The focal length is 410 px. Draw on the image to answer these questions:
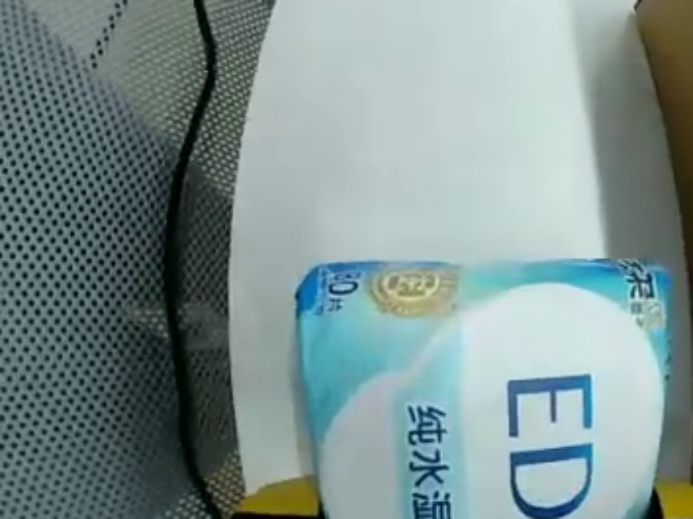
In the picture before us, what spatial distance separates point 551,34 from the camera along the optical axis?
0.456 feet

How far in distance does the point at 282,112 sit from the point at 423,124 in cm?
5.5

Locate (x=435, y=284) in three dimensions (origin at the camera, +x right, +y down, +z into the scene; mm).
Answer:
(18, 5, 80)

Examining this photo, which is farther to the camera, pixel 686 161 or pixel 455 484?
pixel 686 161

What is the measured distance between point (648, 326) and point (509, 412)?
3.5cm

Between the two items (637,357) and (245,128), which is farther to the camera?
(245,128)

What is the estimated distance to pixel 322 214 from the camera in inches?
5.64

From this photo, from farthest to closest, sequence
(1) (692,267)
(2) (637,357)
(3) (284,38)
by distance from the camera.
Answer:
(3) (284,38) > (1) (692,267) > (2) (637,357)

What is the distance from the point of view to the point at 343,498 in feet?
0.234

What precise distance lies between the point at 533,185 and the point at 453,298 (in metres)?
0.076

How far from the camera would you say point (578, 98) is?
13.2cm

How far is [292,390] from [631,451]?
106 mm

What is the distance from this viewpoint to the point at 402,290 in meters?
0.082

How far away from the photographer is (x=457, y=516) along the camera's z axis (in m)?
0.065

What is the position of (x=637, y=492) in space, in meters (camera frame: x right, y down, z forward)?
(0.057, 0.049, 0.059)

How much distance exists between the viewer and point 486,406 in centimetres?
6.9

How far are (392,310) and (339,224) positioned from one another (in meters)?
0.066

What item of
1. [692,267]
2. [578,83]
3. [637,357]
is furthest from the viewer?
[578,83]

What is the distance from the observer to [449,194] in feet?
0.443

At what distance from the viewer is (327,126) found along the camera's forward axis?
0.489ft

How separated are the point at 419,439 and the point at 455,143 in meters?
0.103

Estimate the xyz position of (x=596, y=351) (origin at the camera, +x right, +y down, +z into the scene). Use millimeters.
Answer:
(47, 18, 67)
